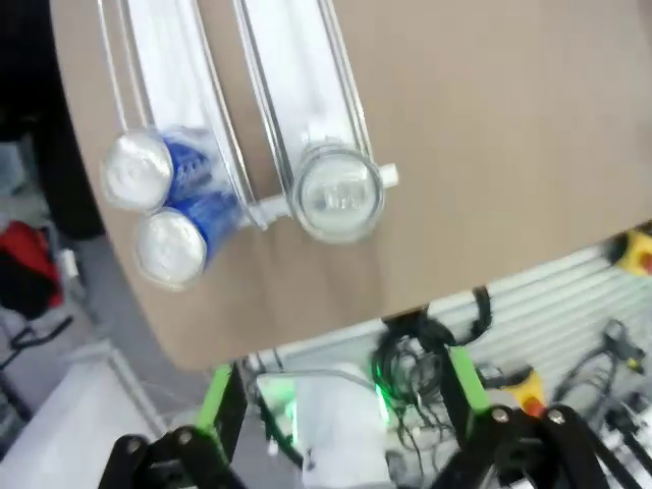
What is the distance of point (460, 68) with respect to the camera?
1.062ft

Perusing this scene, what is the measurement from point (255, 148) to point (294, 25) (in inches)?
4.95

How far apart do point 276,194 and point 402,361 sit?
358mm

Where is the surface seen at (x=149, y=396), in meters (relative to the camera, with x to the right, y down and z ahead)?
(-0.870, 0.628, 1.514)

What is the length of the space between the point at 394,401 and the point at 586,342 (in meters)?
0.437

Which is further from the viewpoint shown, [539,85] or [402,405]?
[402,405]

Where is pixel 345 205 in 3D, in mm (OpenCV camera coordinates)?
(7, -35, 217)

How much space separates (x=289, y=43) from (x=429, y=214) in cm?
22.2

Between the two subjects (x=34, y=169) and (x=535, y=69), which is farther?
(x=34, y=169)

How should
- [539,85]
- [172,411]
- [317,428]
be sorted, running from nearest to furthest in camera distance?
[539,85]
[317,428]
[172,411]

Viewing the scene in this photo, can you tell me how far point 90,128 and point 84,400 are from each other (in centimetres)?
135.3

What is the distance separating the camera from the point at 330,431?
467 mm

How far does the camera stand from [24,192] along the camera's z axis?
109.1 cm

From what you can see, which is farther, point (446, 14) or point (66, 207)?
point (66, 207)

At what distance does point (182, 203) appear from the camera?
23.9cm

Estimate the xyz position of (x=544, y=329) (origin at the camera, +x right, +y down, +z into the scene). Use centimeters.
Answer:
(39.6, 12.4, 60.7)

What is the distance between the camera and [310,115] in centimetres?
32.6

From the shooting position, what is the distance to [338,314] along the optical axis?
0.408 meters

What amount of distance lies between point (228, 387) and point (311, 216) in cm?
12.3

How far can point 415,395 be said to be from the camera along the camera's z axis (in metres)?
0.556

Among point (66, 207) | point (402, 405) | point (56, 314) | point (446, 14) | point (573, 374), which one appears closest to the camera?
point (446, 14)

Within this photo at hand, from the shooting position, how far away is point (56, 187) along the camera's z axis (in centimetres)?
76.9

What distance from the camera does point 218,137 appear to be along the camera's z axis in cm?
32.7
